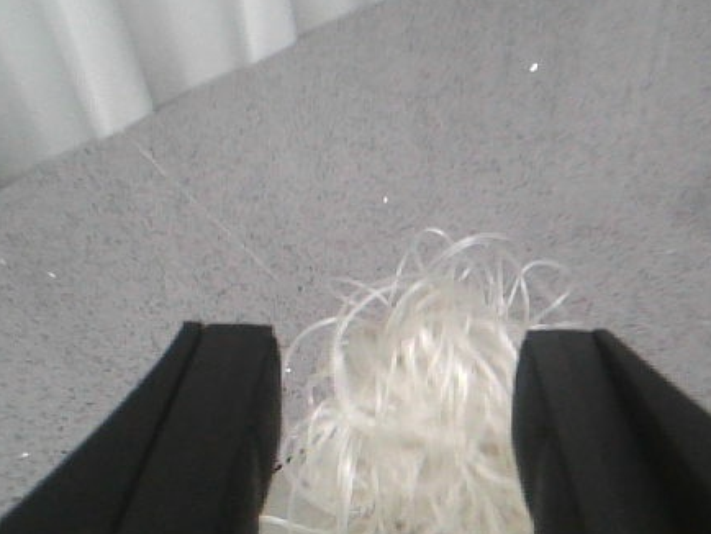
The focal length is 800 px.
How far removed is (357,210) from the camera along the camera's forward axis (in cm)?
51.7

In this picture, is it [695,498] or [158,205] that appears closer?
[695,498]

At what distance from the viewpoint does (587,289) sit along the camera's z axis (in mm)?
457

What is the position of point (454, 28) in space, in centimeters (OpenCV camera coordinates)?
(8.2, -19.8, 65.2)

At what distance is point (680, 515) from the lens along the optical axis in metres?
0.08

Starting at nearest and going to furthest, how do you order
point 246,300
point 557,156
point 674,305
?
point 674,305 < point 246,300 < point 557,156

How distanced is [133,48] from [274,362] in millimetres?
515

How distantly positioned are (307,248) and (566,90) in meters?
0.24

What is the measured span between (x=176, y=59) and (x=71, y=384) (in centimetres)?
27.4

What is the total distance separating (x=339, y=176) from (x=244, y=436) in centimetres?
45.6

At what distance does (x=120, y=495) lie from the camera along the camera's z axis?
0.08 meters

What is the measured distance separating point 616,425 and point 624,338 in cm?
35.8

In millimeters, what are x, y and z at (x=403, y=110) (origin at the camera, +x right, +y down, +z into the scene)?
(35, -115, 584)

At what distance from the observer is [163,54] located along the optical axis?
1.976 feet

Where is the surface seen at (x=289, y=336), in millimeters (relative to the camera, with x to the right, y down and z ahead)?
(-37, 38, 455)

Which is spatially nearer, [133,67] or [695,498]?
[695,498]

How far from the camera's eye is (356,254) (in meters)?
0.49

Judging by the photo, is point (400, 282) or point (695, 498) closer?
point (695, 498)

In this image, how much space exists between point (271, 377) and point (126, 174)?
481mm

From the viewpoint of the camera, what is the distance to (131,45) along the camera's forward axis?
0.57 m

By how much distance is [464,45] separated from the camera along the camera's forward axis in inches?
24.98

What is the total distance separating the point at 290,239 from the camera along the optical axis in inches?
19.88

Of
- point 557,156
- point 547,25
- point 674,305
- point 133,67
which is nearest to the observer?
point 674,305
